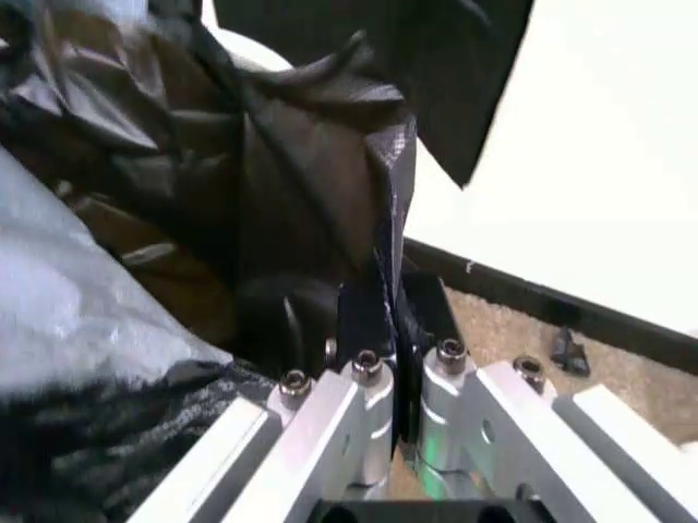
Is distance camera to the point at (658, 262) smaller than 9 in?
no
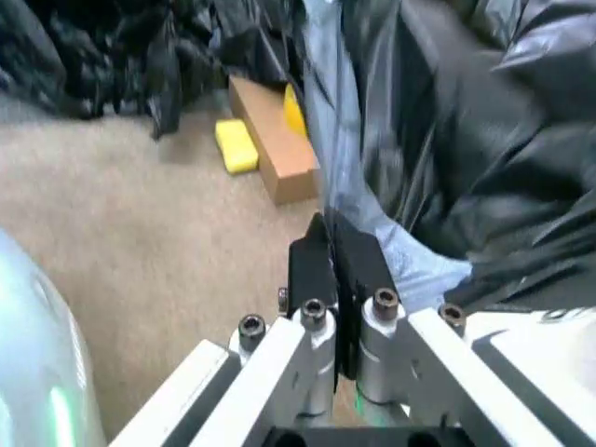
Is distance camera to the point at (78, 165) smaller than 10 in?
no
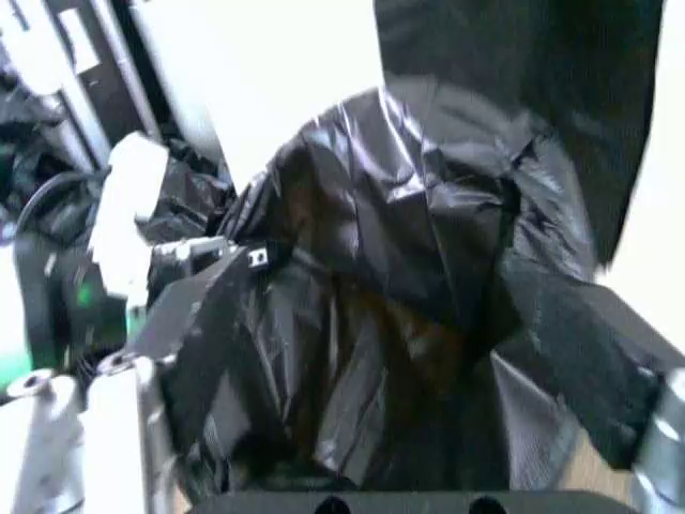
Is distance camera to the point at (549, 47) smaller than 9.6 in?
no
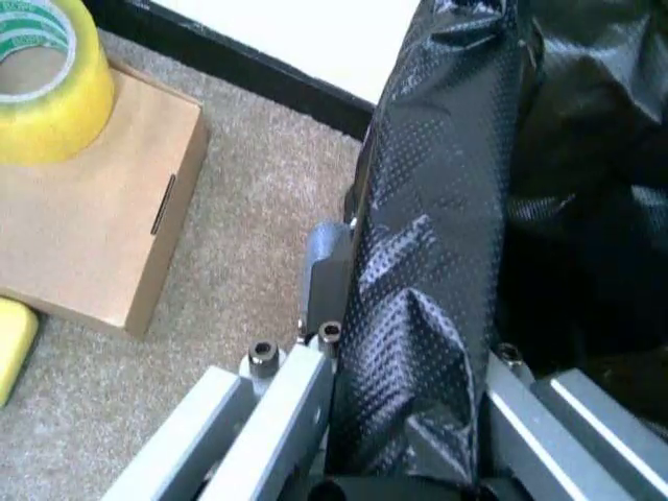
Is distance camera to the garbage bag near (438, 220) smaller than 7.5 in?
yes
